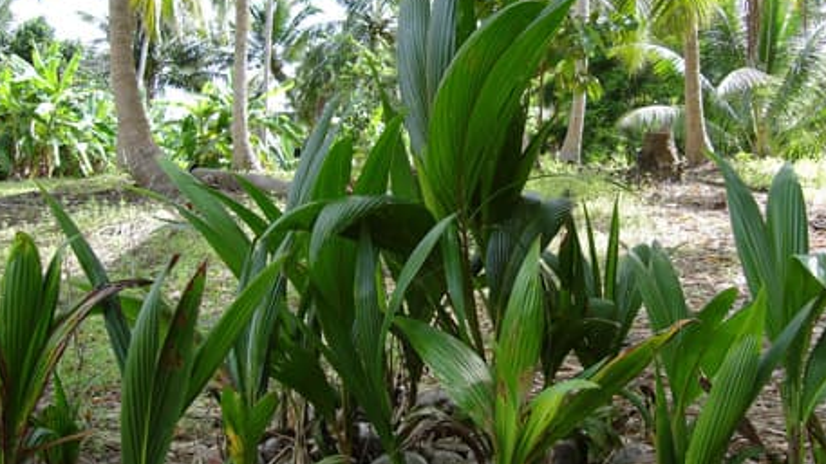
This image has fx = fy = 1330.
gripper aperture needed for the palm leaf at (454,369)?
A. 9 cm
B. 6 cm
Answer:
A
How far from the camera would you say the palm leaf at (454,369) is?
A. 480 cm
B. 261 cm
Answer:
B
